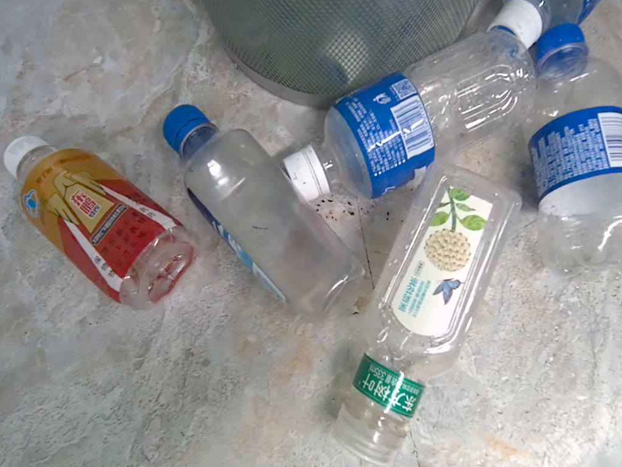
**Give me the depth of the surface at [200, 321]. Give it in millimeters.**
Looks like 284 millimeters.

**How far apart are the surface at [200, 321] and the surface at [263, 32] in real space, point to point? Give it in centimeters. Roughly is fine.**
Estimated: 18 centimeters.

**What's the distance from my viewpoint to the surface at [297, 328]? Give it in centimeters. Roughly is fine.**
Depth: 28 centimeters.

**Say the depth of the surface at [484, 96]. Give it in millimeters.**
249 millimeters or so.

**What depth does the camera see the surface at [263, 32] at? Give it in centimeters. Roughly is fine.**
Somewhere near 27 centimeters.

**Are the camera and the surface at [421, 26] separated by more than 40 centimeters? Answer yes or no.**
no

